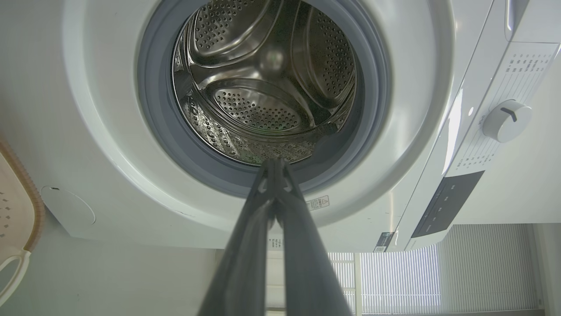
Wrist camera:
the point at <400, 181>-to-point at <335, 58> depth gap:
0.273 m
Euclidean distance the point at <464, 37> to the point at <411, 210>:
0.278 m
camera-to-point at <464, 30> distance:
0.230 m
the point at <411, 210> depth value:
0.382 m
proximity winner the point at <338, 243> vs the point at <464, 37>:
the point at <464, 37>
